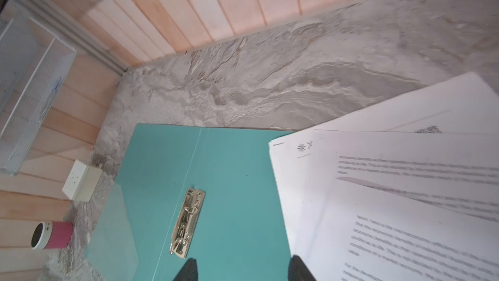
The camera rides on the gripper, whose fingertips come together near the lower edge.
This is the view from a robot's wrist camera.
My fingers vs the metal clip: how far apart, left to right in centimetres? 7.6 centimetres to the left
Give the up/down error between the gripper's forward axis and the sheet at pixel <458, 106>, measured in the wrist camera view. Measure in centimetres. 5.3 centimetres up
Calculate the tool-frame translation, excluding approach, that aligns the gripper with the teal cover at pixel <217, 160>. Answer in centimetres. 3.2 centimetres to the left; 4.7 centimetres down
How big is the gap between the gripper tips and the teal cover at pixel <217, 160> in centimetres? 22.1 centimetres
